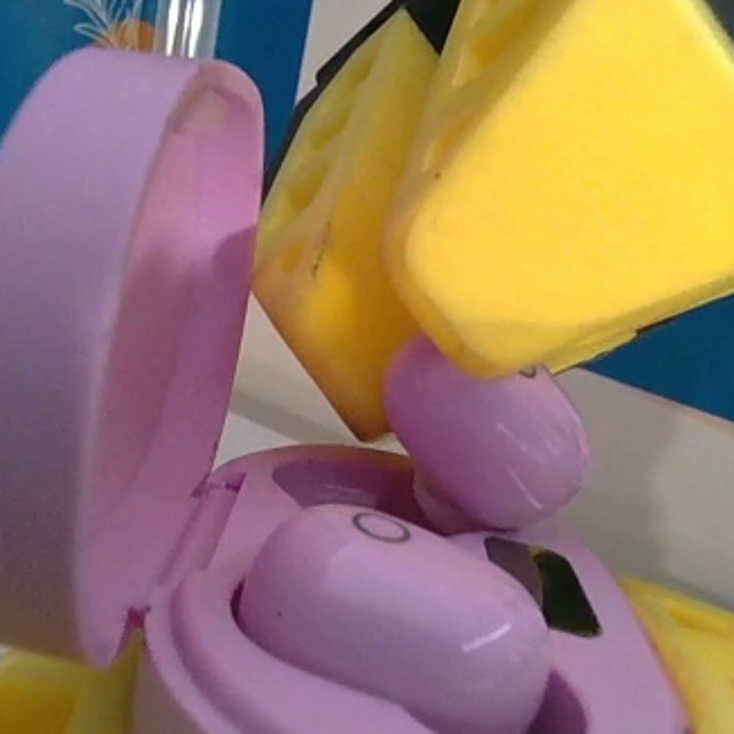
Operator: Was the camera aimed too far right to have the hinged pink plastic case seen at <66, 496> centred?
Robot: yes
Operator: With the camera turning rightward, would whatever is at the centre of the current view leave the shot earlier or later than the hinged pink plastic case seen at <66, 496>?
Robot: later
